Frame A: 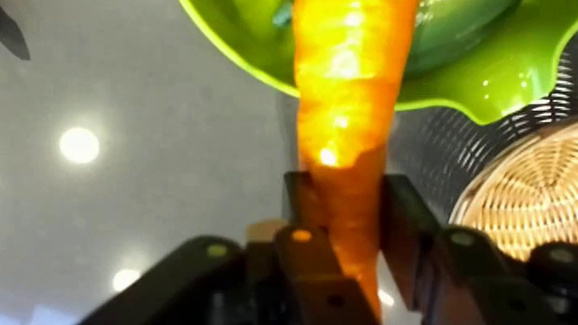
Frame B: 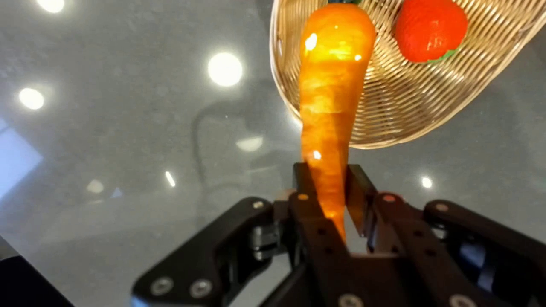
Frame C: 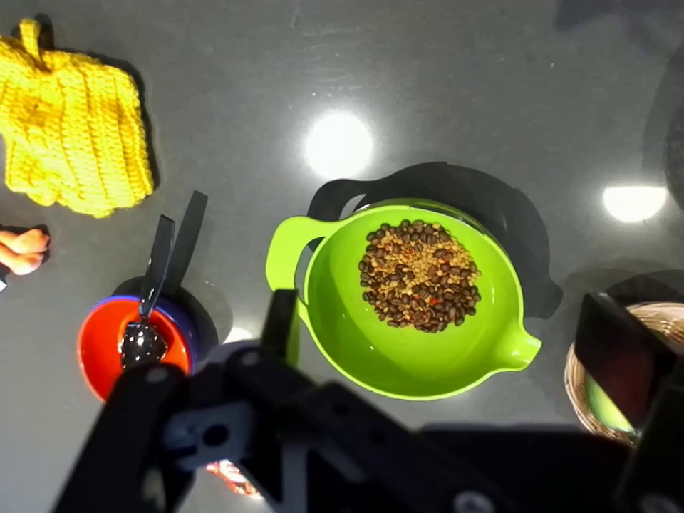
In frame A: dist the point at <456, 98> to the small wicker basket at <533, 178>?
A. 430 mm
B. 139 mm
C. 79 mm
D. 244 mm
B
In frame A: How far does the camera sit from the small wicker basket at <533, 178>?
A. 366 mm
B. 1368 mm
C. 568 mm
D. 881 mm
A
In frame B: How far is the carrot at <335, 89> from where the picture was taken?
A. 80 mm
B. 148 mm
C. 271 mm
B
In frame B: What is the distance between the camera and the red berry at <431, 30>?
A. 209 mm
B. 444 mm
A
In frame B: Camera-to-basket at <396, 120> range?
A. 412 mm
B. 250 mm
B
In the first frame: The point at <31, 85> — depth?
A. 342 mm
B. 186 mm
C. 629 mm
A
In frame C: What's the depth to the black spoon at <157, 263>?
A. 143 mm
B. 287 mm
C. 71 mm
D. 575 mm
D
